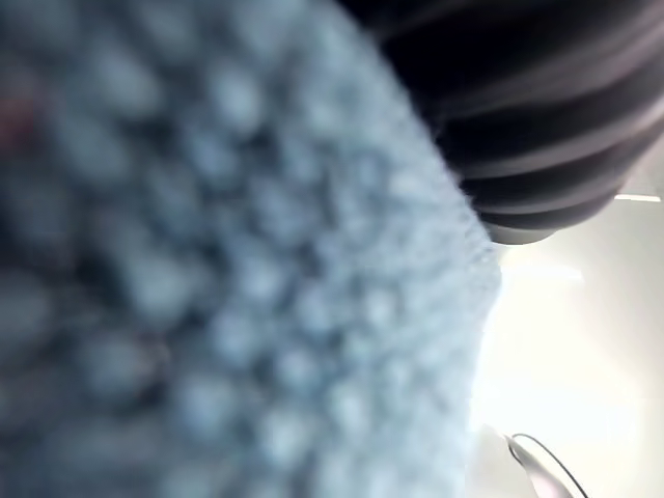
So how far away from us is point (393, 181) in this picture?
59 millimeters
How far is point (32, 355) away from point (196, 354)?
17 millimeters
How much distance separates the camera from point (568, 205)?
71 millimeters
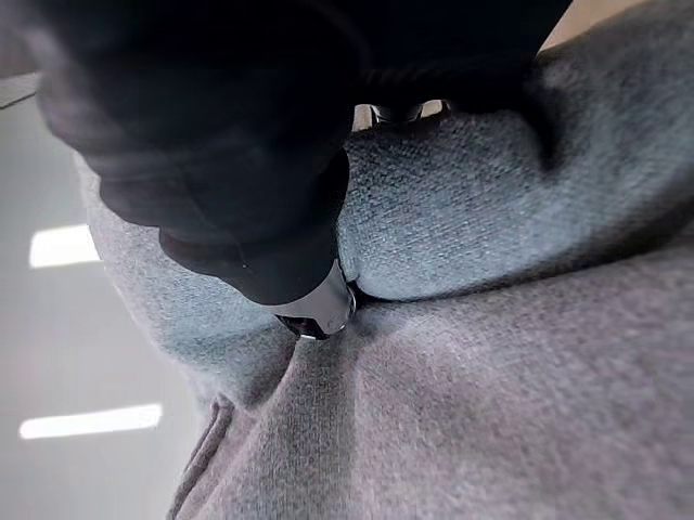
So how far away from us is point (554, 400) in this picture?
64 millimeters
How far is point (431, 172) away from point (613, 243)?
47 millimeters
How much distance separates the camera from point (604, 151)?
71 millimeters
